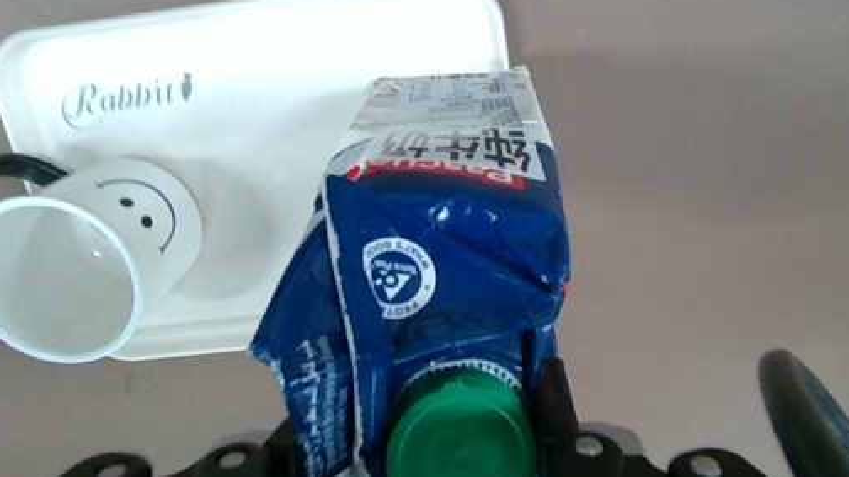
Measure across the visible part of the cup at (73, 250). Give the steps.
Physical size ≈ 10.4 cm
Endpoints: (69, 363), (77, 171)
Apparent size = √((77 - 69)² + (363 - 171)²) = 192 px
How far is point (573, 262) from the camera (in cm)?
42.0
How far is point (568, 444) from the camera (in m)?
0.117
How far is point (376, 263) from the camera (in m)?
0.140
